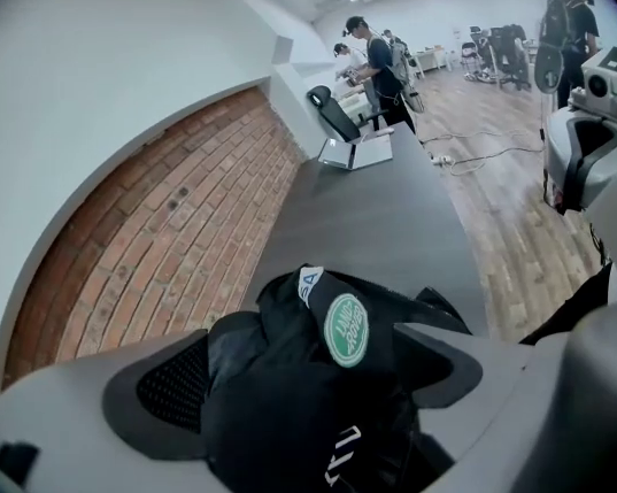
From where this photo was taken, how far away is the spot at pixel 438,133? About 1.711 metres
From where this photo was taken, how far away is the spot at pixel 267,222? About 0.877 metres
From where this photo was taken, how far away is the spot at pixel 405,152? About 0.688 metres
